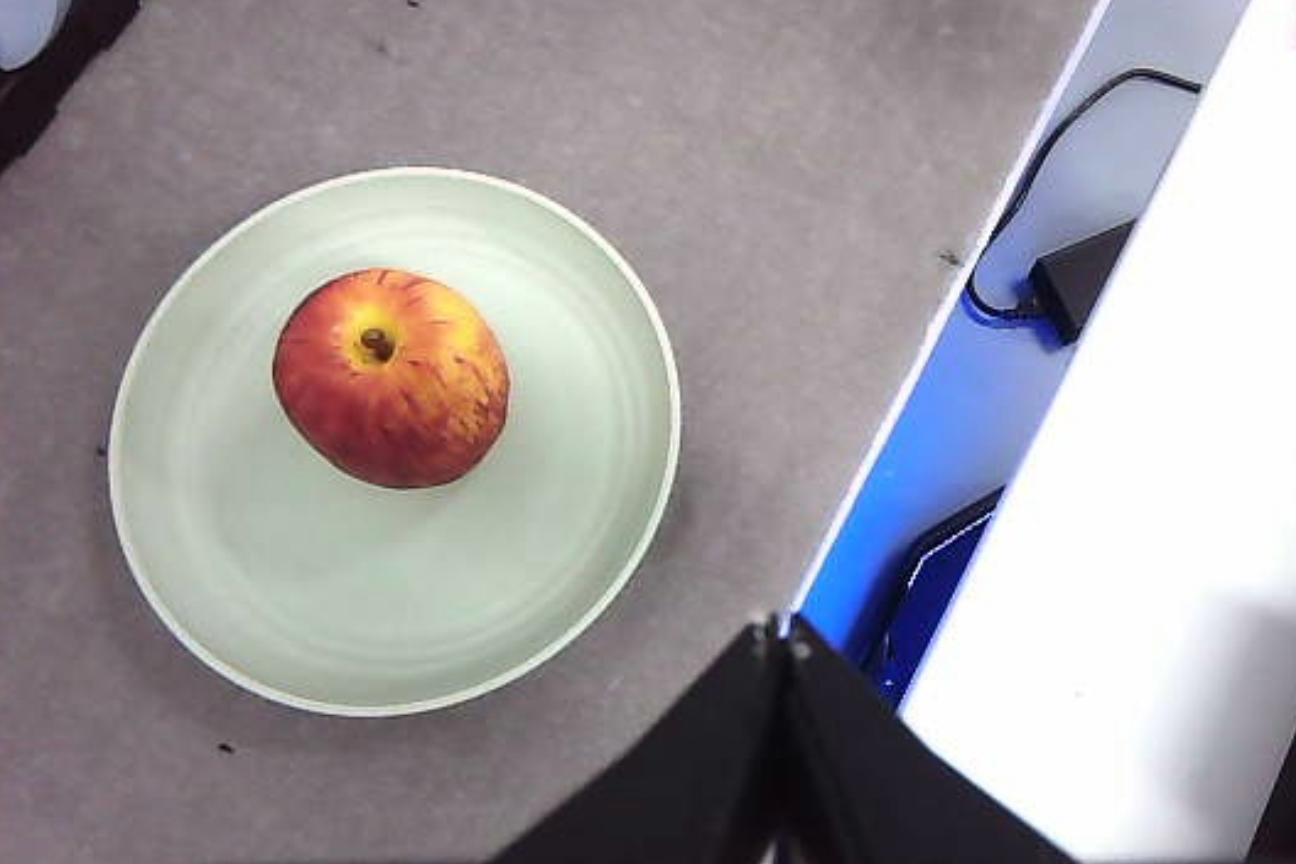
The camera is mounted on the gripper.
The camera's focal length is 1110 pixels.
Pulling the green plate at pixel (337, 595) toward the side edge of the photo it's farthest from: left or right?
Right.
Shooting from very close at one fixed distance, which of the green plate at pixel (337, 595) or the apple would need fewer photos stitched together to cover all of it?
The apple.
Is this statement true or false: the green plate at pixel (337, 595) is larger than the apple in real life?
True.
